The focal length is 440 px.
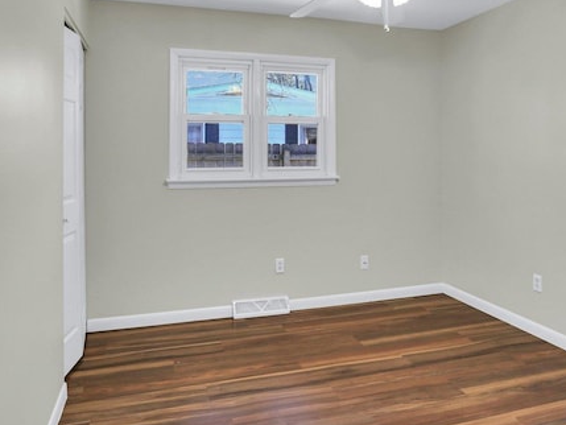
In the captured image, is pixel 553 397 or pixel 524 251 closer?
pixel 553 397

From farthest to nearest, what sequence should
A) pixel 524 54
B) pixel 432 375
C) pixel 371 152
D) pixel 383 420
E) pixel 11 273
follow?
pixel 371 152 → pixel 524 54 → pixel 432 375 → pixel 383 420 → pixel 11 273

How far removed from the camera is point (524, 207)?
10.9 feet

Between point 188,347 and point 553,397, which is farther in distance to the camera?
point 188,347

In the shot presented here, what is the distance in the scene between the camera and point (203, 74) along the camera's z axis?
359 centimetres

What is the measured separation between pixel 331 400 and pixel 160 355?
1.23 m

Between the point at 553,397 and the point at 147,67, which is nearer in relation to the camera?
the point at 553,397

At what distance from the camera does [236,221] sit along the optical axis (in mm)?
3665

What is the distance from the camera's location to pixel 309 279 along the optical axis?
3882 millimetres

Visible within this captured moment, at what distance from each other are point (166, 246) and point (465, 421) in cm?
237

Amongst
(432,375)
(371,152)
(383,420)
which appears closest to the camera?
(383,420)

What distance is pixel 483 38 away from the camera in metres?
3.59

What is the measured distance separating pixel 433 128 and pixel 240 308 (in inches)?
96.2

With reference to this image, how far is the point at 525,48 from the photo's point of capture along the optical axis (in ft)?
10.5

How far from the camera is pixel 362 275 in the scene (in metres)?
4.03

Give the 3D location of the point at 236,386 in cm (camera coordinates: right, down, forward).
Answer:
(-27, 100, 259)

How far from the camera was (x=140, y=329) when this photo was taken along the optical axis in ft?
11.3

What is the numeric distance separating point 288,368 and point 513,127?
2476 mm

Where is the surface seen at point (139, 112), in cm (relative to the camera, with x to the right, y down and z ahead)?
(-111, -77, 337)

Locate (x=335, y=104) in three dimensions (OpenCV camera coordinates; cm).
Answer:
(47, -95, 383)

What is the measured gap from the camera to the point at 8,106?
4.87 feet

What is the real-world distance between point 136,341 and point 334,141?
2254 mm

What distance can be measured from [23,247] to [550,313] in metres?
3.29
